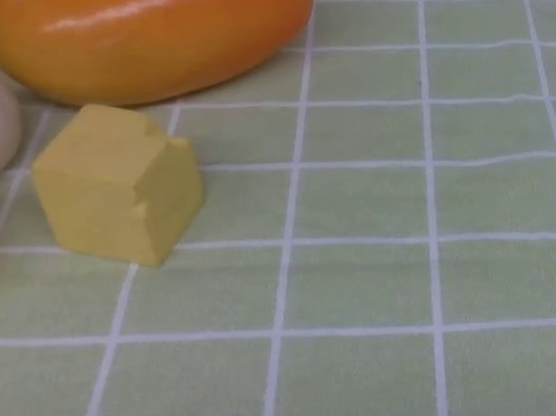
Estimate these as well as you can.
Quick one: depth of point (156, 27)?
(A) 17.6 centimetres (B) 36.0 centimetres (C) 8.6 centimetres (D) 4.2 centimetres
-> B
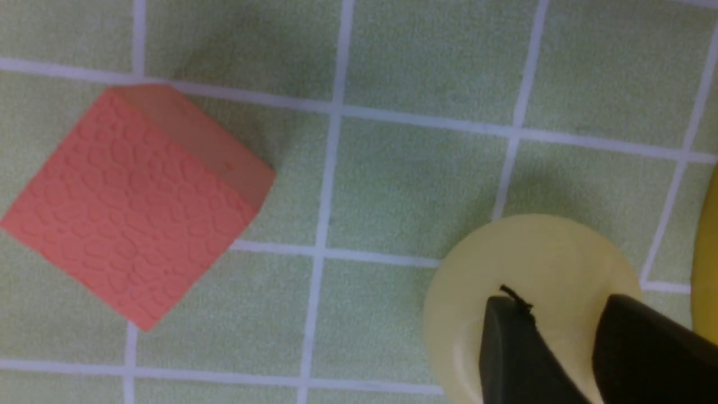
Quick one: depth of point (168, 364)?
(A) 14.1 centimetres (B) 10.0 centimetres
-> A
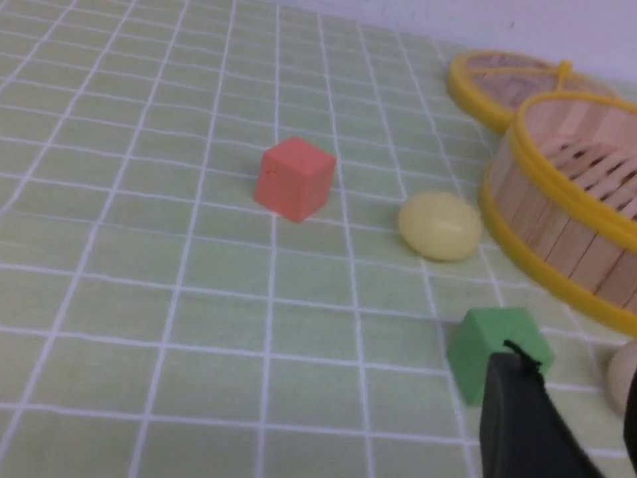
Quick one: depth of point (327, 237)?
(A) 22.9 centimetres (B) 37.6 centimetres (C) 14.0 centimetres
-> B
